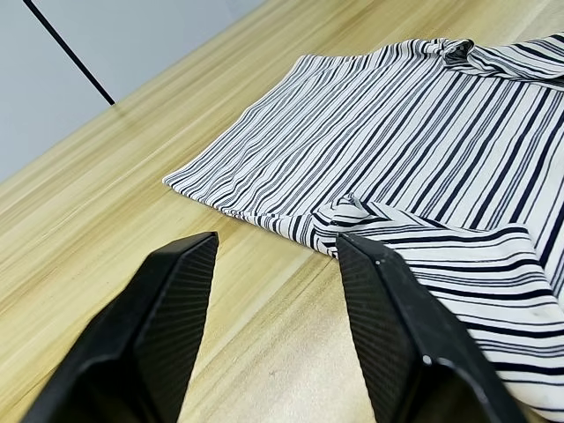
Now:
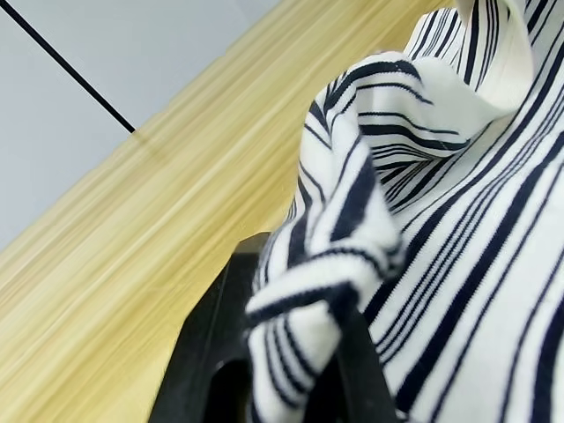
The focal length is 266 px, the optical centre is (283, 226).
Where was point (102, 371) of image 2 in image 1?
[105, 219]
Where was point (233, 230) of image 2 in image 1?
[183, 159]
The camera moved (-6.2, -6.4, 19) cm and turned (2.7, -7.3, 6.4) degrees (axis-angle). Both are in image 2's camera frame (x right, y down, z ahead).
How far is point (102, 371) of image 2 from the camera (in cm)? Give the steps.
In image 1: (105, 219)
Lens distortion: small
Corrected for the turn = (105, 219) rotated by (-2.7, 7.3, -6.4) degrees = (151, 248)
Shift in y = 248 - 371 = -123 px
Pixels from centre = 248 - 226 = 22 px
Depth = (focal length × move down - pixels from centre × move ahead) / shift = (266 × (-6.4) - 22 × 19) / (-123) = (-1702.4 - 418) / (-123) = -2120.4 / (-123) = 17.2 cm
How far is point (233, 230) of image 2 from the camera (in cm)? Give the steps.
In image 1: (183, 159)
Lens distortion: small
Corrected for the turn = (183, 159) rotated by (-2.7, 7.3, -6.4) degrees = (215, 184)
Shift in y = 184 - 230 = -46 px
Pixels from centre = 184 - 226 = -42 px
Depth = (focal length × move down - pixels from centre × move ahead) / shift = (266 × (-6.4) - (-42) × 19) / (-46) = (-1702.4 - (-798)) / (-46) = -904.4 / (-46) = 19.7 cm
